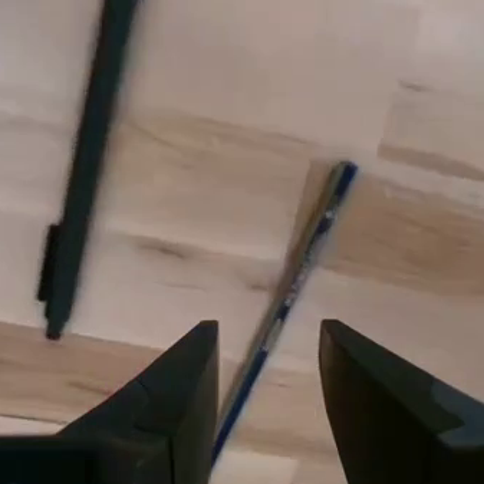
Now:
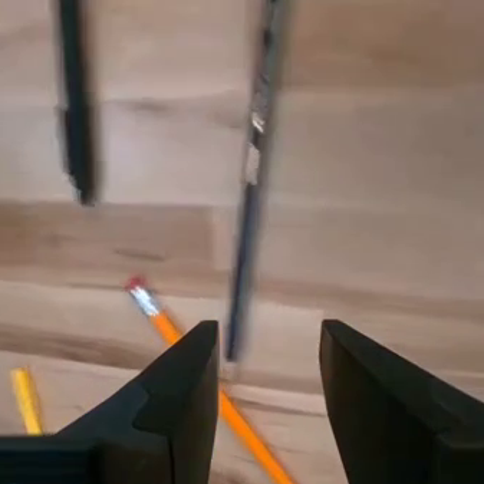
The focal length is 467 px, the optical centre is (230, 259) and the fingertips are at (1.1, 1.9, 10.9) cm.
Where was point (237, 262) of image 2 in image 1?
[233, 408]
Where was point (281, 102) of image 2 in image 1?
[310, 280]
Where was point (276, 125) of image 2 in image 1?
[299, 299]
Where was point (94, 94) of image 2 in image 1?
[98, 218]
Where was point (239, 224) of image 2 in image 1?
[239, 379]
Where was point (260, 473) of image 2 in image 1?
out of view
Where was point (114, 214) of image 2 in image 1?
[82, 348]
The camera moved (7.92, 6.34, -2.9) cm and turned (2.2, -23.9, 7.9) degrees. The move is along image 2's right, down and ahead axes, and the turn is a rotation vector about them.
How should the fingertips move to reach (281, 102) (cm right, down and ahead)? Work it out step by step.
Same point in image 1: (310, 280)
Lens distortion: small
Without the rotation = (310, 280) rotated by (-2.2, 23.9, -7.9) degrees = (544, 275)
Parallax in x = 544 - 281 = 263 px
Pixels from centre = 544 - 230 = 314 px
Depth = (focal length * move right - pixels from centre * move ahead) / parallax = (467 * 7.92 - 314 * (-2.9)) / 263 = (3698.64 - (-910.6)) / 263 = 4609.24 / 263 = 17.5 cm
Right of the camera = (x - centre x) * depth / focal length = (281 - 230) * 17.5 / 467 = 1.9 cm
Down from the camera = (y - centre y) * depth / focal length = (102 - 259) * 17.5 / 467 = -5.9 cm
From the fingertips = (right, down, depth) - fingertips = (1.9, -5.9, 17.5) - (1.1, 1.9, 10.9) = (0.8, -7.8, 6.6) cm
Would closing now pinch that exact spot? no
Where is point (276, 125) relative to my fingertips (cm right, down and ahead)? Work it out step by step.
Same point in image 1: (299, 299)
Lens distortion: small
Without the rotation = (299, 299) rotated by (-2.2, 23.9, -7.9) degrees = (533, 299)
Parallax in x = 533 - 276 = 257 px
Pixels from centre = 533 - 230 = 303 px
Depth = (focal length * move right - pixels from centre * move ahead) / parallax = (467 * 7.92 - 303 * (-2.9)) / 257 = (3698.64 - (-878.7)) / 257 = 4577.34 / 257 = 17.8 cm
Right of the camera = (x - centre x) * depth / focal length = (276 - 230) * 17.8 / 467 = 1.8 cm
Down from the camera = (y - centre y) * depth / focal length = (125 - 259) * 17.8 / 467 = -5.1 cm
From the fingertips = (right, down, depth) - fingertips = (1.8, -5.1, 17.8) - (1.1, 1.9, 10.9) = (0.7, -7.0, 6.9) cm
Would closing now pinch that exact spot? no
